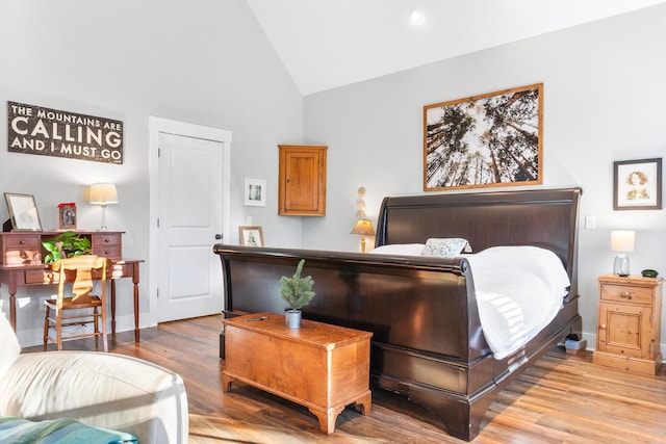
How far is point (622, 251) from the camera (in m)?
3.691
